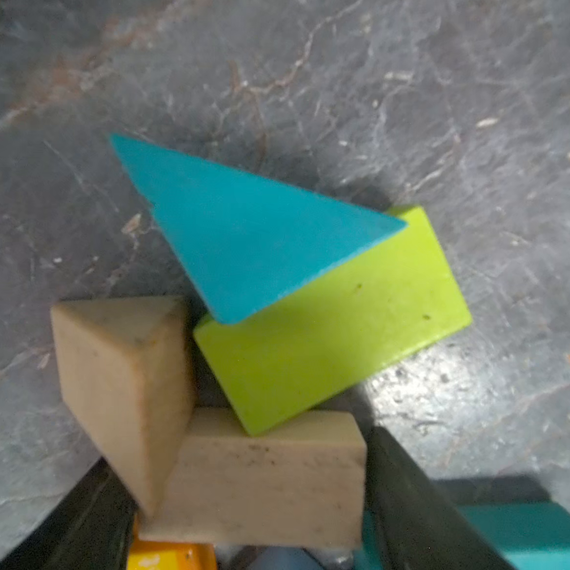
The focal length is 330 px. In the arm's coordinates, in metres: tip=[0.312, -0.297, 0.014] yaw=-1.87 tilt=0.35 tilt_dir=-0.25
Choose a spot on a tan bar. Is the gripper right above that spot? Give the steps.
Tan bar: at (264, 486)
Spot straight below the gripper: (250, 453)
Error right in the picture ~ 0.003 m
Error up in the picture ~ 0.000 m
Picture right, in the arm's axes = (cos(yaw), sin(yaw)) = (cos(-1.87), sin(-1.87)) = (-0.295, -0.956)
Picture up, in the arm's axes = (-sin(yaw), cos(yaw)) = (0.956, -0.295)
Move = error right * picture right + error up * picture up = 0.003 * (-0.295, -0.956) + 0.000 * (0.956, -0.295) = (-0.001, -0.003) m
New position = tip + move = (0.312, -0.297) + (-0.001, -0.003) = (0.311, -0.300) m
Distance to move = sqrt((-0.001)**2 + (-0.003)**2) = 0.003 m
Lined up (within 0.02 m)? 0.003 < 0.02, so yes
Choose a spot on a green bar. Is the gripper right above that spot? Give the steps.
Green bar: at (335, 334)
Spot straight below the gripper: (250, 453)
Error right in the picture ~ 0.020 m
Error up in the picture ~ 0.039 m
Picture right, in the arm's axes = (cos(yaw), sin(yaw)) = (cos(-1.87), sin(-1.87)) = (-0.295, -0.956)
Picture up, in the arm's axes = (-sin(yaw), cos(yaw)) = (0.956, -0.295)
Move = error right * picture right + error up * picture up = 0.020 * (-0.295, -0.956) + 0.039 * (0.956, -0.295) = (0.031, -0.031) m
New position = tip + move = (0.312, -0.297) + (0.031, -0.031) = (0.343, -0.328) m
Distance to move = sqrt(0.031**2 + (-0.031)**2) = 0.044 m
Lined up (within 0.02 m)? 0.044 >= 0.02, so no
